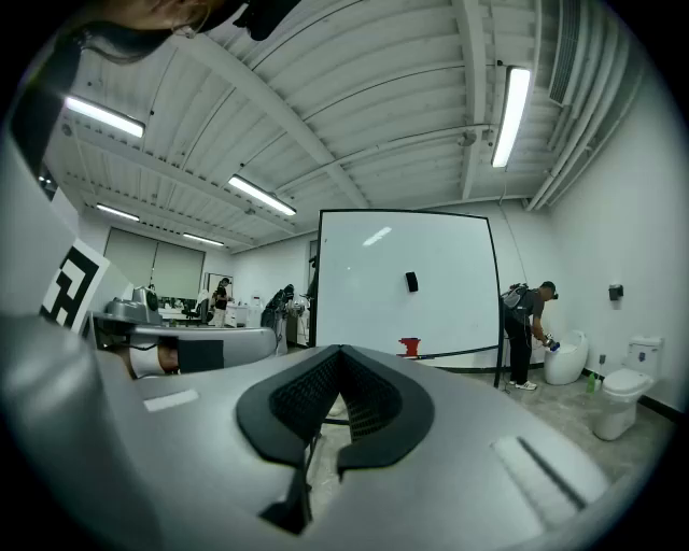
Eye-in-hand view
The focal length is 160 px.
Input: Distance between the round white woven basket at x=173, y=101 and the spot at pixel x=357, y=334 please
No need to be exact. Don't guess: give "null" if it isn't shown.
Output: null
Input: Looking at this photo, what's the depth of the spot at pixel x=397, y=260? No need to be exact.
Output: The spot at pixel x=397, y=260 has a depth from the camera of 857 mm.
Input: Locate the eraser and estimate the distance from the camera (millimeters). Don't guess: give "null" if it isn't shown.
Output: x=411, y=283, 822 mm
